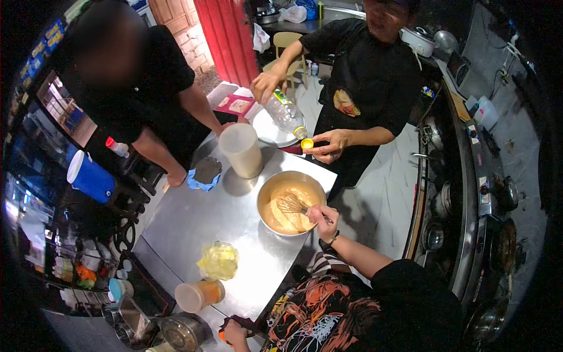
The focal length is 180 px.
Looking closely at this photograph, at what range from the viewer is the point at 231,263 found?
0.547m

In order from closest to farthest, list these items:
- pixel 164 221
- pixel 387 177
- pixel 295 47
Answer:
1. pixel 295 47
2. pixel 164 221
3. pixel 387 177

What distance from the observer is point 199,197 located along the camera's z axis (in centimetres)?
69.1

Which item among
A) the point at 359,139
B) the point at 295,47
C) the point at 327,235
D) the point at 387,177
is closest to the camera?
the point at 327,235

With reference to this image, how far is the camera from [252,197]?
68.2 cm

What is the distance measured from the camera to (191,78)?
539 millimetres

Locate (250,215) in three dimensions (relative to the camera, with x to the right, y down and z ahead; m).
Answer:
(-0.104, 0.173, 0.647)

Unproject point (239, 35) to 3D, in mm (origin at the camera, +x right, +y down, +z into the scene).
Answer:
(-412, -1391, 1472)

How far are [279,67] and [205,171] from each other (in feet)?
1.690

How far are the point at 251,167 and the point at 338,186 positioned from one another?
2.626 feet

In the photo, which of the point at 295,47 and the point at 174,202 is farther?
the point at 174,202

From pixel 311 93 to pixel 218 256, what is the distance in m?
2.110

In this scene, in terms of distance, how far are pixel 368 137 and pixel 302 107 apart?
166.7cm

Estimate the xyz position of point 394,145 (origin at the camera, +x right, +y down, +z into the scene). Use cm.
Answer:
(118.8, -23.8, 156.4)

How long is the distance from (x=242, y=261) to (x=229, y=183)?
1.028ft

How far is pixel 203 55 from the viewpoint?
8.987ft

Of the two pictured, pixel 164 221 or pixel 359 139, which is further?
pixel 164 221

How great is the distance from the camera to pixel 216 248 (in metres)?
0.565

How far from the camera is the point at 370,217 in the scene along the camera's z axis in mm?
1277

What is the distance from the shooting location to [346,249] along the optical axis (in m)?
0.398

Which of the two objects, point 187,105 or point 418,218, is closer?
point 187,105

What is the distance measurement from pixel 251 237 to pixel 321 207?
1.025 ft

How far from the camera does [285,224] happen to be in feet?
1.964
